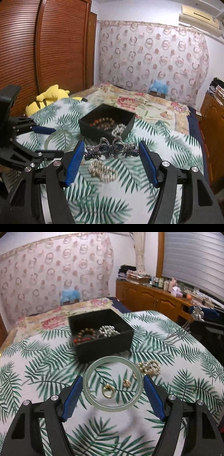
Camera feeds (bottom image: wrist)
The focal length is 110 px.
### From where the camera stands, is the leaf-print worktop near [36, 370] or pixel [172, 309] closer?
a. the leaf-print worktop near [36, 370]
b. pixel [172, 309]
a

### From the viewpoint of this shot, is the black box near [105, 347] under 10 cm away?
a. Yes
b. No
b

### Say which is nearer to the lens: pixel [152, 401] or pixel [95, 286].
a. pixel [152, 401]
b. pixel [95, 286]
a

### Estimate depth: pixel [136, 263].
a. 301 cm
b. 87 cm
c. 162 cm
c

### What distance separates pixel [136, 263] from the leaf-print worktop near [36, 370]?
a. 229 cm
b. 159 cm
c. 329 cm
a

